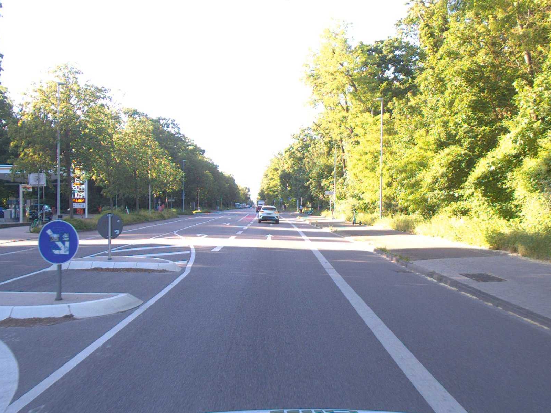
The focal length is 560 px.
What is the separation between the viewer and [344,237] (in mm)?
27404

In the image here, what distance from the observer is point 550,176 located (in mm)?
17568

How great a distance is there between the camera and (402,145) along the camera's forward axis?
3572 cm

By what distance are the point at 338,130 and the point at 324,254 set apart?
173 ft

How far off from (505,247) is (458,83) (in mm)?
14237

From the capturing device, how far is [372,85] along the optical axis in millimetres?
51220

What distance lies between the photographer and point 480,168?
72.3 feet

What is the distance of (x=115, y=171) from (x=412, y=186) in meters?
26.5

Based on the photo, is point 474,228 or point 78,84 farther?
point 78,84

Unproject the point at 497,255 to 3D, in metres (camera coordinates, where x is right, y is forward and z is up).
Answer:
(6.16, 15.35, -1.31)

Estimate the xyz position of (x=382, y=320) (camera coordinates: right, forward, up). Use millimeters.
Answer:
(1452, 7567, -1484)

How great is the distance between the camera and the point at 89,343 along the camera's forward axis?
6.22 meters

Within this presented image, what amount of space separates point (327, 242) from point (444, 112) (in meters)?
13.6

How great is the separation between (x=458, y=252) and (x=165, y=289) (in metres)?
9.95

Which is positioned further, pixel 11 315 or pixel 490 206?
pixel 490 206

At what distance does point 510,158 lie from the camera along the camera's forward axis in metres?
21.5

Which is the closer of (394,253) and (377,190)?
(394,253)

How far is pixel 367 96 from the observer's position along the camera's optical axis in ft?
167

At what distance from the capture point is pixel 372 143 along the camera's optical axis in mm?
42758

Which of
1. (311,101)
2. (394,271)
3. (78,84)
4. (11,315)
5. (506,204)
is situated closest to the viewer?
(11,315)

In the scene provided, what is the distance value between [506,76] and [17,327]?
88.8ft

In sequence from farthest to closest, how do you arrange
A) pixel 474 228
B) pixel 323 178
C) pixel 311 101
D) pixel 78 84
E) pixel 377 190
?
pixel 323 178, pixel 311 101, pixel 377 190, pixel 78 84, pixel 474 228

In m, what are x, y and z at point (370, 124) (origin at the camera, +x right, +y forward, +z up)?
(7.39, 42.97, 6.05)
